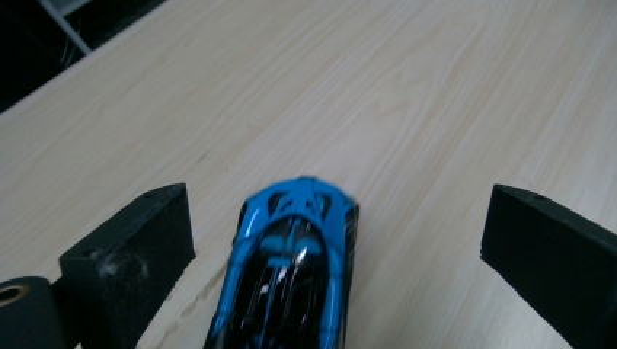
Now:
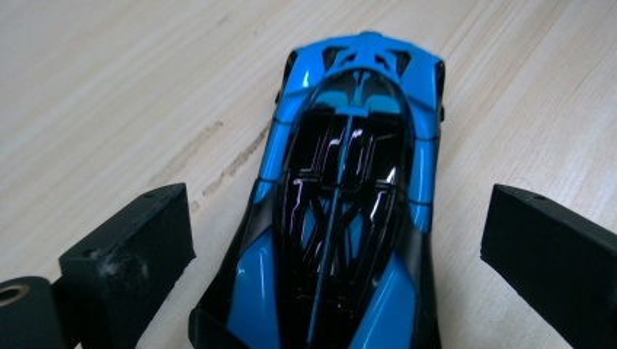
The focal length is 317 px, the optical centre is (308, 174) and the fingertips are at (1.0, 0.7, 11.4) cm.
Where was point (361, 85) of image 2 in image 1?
[293, 231]
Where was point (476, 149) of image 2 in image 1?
[393, 262]
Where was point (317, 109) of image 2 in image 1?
[258, 257]
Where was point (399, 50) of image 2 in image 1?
[325, 194]
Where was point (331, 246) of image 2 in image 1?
out of view
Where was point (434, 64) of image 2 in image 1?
[346, 213]
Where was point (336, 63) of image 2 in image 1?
[278, 208]
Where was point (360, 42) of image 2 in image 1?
[297, 188]
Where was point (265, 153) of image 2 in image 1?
[223, 289]
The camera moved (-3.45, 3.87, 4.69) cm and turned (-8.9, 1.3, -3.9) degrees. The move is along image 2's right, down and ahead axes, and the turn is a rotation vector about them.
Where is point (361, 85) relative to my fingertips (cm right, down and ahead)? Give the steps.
Same point in image 1: (293, 231)
Lens distortion: small
With the camera's turn undone = (293, 231) rotated by (8.9, -1.3, 3.9) degrees = (284, 180)
Disparity in y = 180 - 85 = 95 px
Pixels from centre = 180 - 174 = 6 px
Depth = (focal length * move down - pixels from centre * move ahead) / disparity = (317 * 3.87 - 6 * 4.69) / 95 = (1226.79 - 28.14) / 95 = 1198.65 / 95 = 12.6 cm
Right of the camera = (x - centre x) * depth / focal length = (361 - 308) * 12.6 / 317 = 2.1 cm
Down from the camera = (y - centre y) * depth / focal length = (85 - 174) * 12.6 / 317 = -3.5 cm
From the fingertips = (right, down, depth) - fingertips = (2.1, -3.5, 12.6) - (1.0, 0.7, 11.4) = (1.1, -4.2, 1.2) cm
If I closed now, would that point be between the fingertips? no
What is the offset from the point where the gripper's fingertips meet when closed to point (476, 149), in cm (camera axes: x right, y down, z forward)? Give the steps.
Same point in image 1: (393, 262)
Lens distortion: small
With the camera's turn undone = (393, 262) rotated by (8.9, -1.3, 3.9) degrees = (379, 216)
Disparity in x = 379 - 476 = -97 px
Pixels from centre = 379 - 308 = 71 px
Depth = (focal length * move right - pixels from centre * move ahead) / disparity = (317 * (-3.45) - 71 * 4.69) / (-97) = (-1093.65 - 332.99) / (-97) = -1426.64 / (-97) = 14.7 cm
Right of the camera = (x - centre x) * depth / focal length = (476 - 308) * 14.7 / 317 = 7.8 cm
Down from the camera = (y - centre y) * depth / focal length = (149 - 174) * 14.7 / 317 = -1.2 cm
From the fingertips = (right, down, depth) - fingertips = (7.8, -1.2, 14.7) - (1.0, 0.7, 11.4) = (6.8, -1.9, 3.3) cm
If I closed now, would that point be between the fingertips? no
